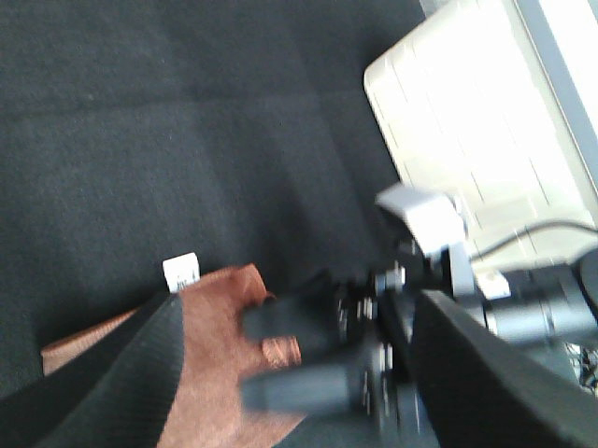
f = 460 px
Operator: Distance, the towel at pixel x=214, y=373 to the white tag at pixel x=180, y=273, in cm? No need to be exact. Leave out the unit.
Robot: 8
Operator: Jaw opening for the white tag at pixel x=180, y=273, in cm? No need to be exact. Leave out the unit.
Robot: 3
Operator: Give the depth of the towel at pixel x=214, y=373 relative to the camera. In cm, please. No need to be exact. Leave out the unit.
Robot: 33
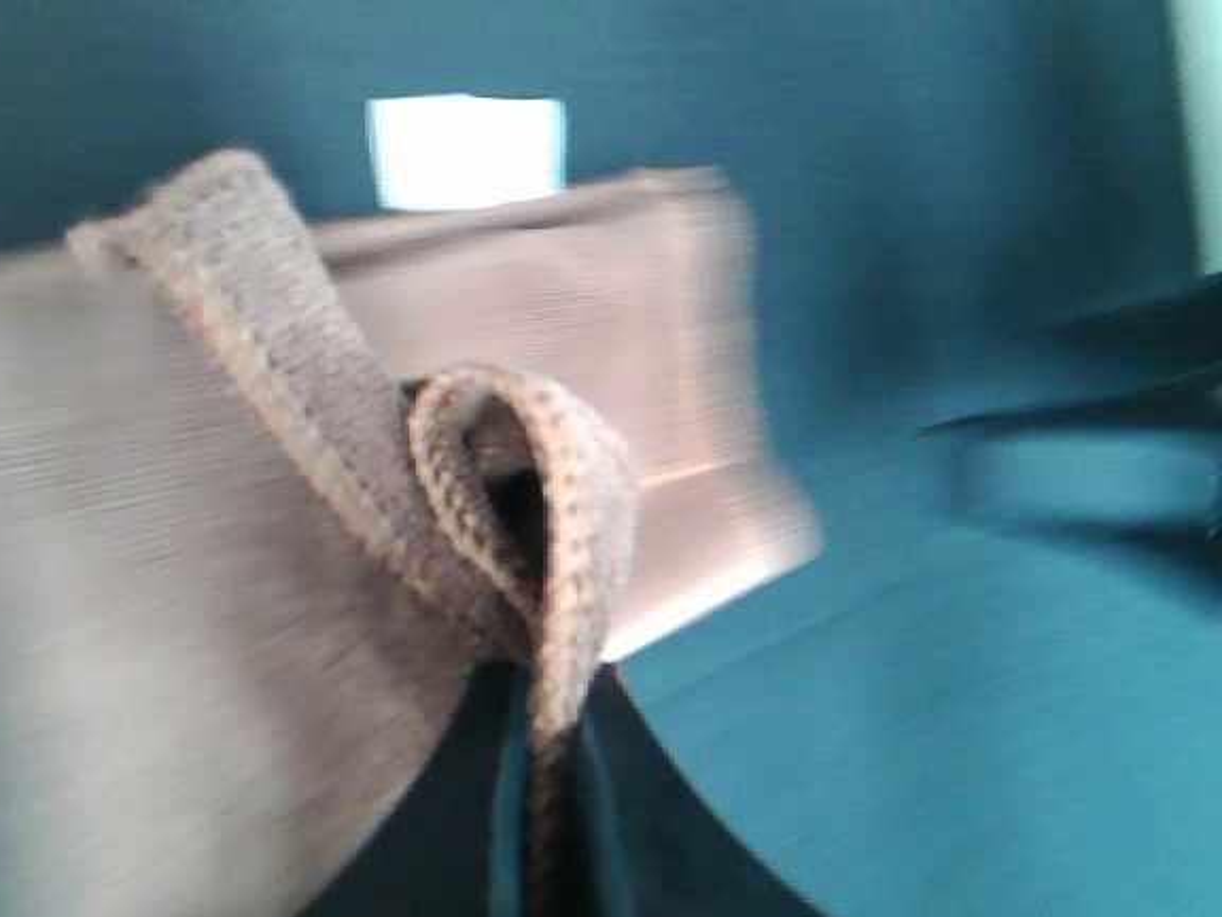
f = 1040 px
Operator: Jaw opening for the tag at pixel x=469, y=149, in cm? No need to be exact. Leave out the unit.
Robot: 3
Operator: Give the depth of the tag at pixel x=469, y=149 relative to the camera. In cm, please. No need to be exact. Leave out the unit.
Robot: 25
